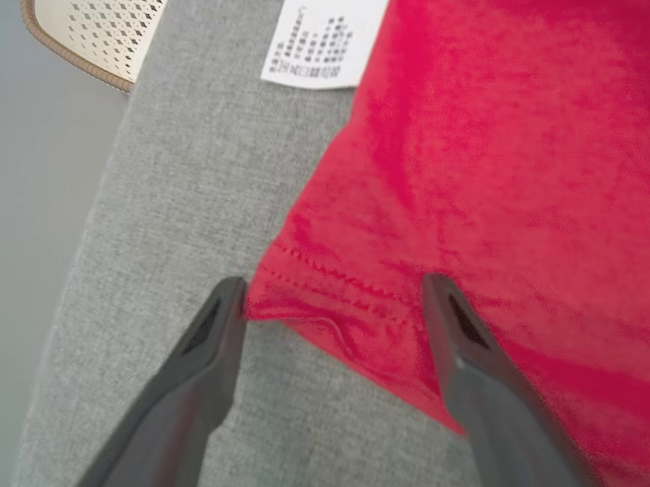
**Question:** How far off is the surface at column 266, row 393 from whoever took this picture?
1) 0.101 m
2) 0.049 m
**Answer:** 1

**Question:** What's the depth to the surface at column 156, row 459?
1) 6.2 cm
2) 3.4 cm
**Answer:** 1

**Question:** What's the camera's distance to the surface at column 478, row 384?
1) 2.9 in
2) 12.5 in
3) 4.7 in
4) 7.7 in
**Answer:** 1

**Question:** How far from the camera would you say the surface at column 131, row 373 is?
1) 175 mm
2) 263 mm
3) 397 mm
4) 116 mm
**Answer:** 4

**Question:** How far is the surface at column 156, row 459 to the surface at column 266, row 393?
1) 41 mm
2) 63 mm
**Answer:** 1

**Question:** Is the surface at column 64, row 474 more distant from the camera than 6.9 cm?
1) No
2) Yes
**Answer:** 2

